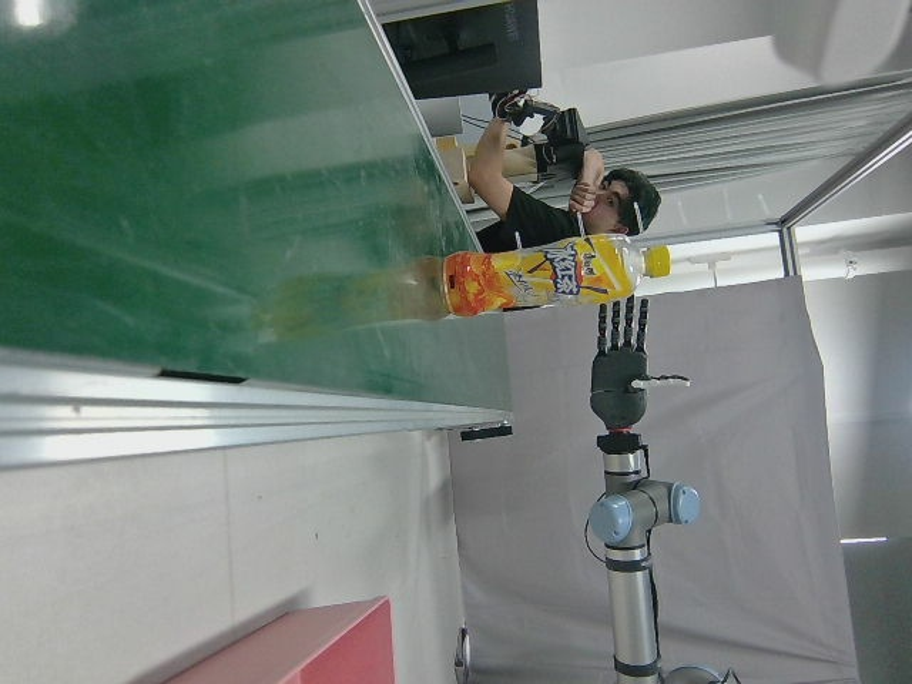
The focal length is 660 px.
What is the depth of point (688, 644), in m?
1.581
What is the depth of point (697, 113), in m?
2.643
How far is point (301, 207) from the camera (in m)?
0.277
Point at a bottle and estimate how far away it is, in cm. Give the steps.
Position in the image: (593, 270)
Edges: (553, 245), (559, 303)
Size in the image = sqrt((559 - 553)^2 + (303 - 245)^2) = 58 px
Real size: about 5.9 cm
Depth = focal length * real size / size in the image = 660 * 5.9 / 58 = 67.1 cm
